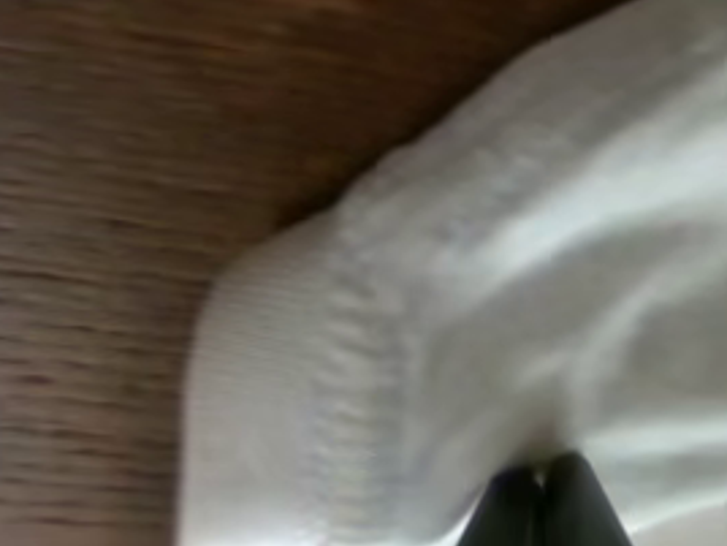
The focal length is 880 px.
Q1. What's the range from the camera to the spot at pixel (107, 156)? Measure in mm.
A1. 99 millimetres.

Q2. Estimate depth: the spot at pixel (557, 25). Measure in mm.
A2. 89 millimetres.

Q3. How far does the spot at pixel (703, 528) lie from the point of view of this shot? Measure in mm.
A3. 110 millimetres.

Q4. The spot at pixel (652, 395) is how far from the camera? Measure in mm.
A4. 100 millimetres.

Q5. Range to the spot at pixel (134, 349)? Measure in mm.
A5. 109 millimetres.

Q6. What's the z-distance of the spot at pixel (467, 305) from the camera? Measure in mm.
A6. 100 millimetres.

